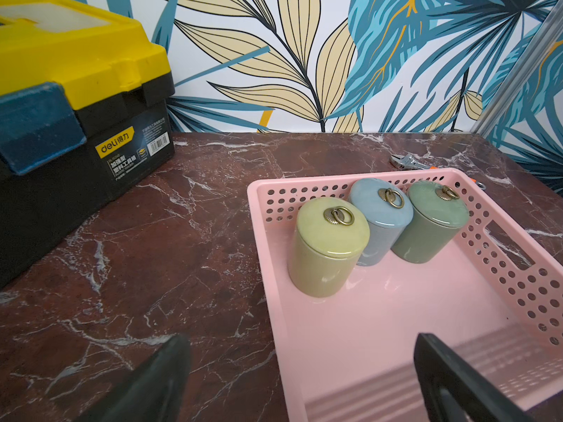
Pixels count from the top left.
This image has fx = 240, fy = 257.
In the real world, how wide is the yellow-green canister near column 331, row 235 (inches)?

About 2.8 inches

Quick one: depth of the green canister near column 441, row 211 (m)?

About 0.292 meters

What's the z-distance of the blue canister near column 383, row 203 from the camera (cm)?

About 27.7 centimeters

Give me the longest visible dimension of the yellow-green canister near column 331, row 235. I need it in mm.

About 111 millimeters

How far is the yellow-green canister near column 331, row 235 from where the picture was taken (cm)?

About 23.3 centimeters

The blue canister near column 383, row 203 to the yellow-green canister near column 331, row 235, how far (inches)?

About 3.4 inches

